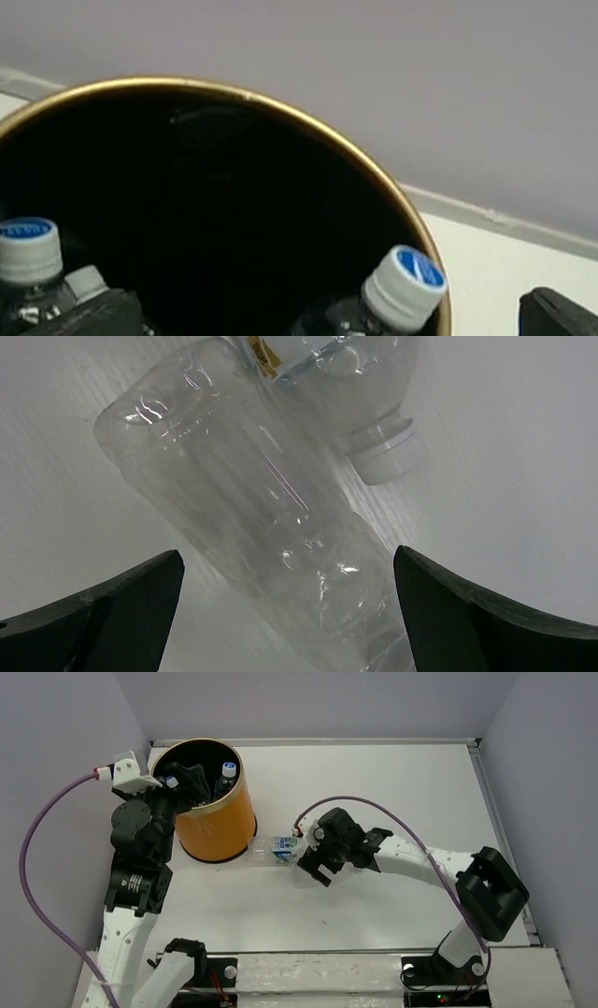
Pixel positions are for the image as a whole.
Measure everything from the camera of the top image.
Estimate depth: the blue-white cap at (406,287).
28 cm

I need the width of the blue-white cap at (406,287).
3 cm

